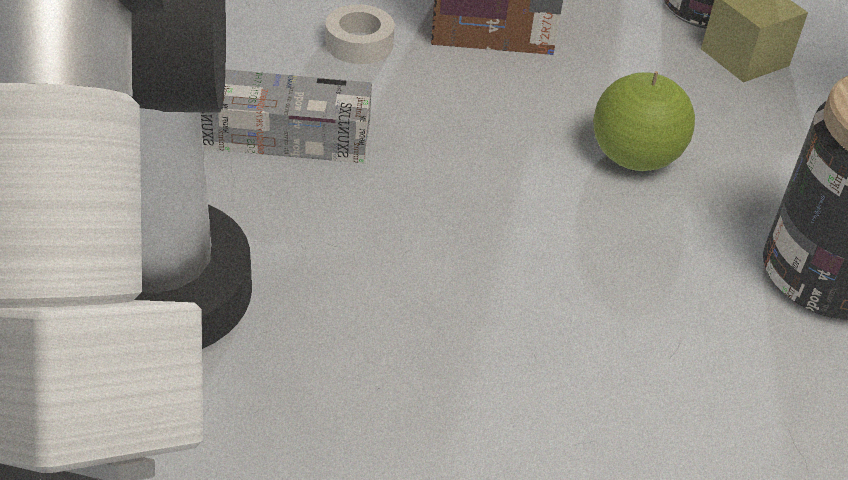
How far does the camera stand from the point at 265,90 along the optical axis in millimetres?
789

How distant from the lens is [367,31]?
911 mm

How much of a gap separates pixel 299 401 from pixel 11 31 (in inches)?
13.05

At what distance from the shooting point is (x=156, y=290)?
25.65 inches

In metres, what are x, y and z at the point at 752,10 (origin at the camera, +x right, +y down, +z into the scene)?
(0.250, -0.175, 0.883)

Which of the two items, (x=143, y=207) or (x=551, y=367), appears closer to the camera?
(x=143, y=207)

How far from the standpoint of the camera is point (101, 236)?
0.372 metres

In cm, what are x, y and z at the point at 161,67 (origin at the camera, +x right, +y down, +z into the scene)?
(-12.1, -8.0, 53.6)

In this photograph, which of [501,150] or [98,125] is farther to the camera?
[501,150]

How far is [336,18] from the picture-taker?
89.1 centimetres

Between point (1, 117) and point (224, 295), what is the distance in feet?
1.007

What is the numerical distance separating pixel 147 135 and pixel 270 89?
0.223 m

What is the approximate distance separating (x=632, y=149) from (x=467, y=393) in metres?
0.222

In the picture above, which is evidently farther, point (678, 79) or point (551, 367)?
point (678, 79)

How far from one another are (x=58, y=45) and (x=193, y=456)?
1.008 feet

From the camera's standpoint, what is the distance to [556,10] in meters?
0.880

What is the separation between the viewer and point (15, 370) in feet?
1.131

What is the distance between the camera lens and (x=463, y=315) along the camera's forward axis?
70.4cm

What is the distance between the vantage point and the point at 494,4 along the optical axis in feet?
2.883

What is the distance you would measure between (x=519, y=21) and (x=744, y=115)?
18.4cm

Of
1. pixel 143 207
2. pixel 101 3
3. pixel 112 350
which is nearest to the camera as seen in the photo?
pixel 112 350

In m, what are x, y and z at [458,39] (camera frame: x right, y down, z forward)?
(0.027, -0.156, 0.902)

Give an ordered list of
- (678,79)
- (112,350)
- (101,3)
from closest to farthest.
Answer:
(112,350), (101,3), (678,79)
